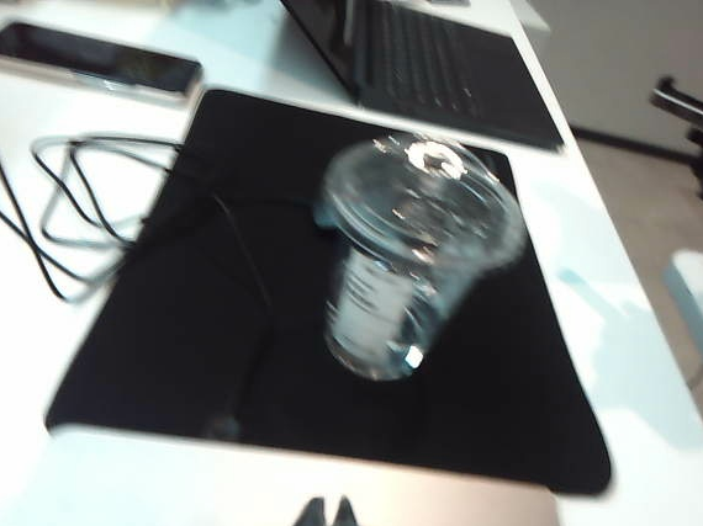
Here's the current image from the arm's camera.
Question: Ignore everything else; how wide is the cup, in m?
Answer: 0.116 metres.

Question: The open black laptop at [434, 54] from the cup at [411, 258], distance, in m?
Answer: 0.505 metres.

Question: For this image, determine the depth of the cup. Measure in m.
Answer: 0.231 metres.

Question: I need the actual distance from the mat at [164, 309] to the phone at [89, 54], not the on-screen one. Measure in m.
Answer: 0.288 metres.

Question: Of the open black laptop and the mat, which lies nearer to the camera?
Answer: The mat.

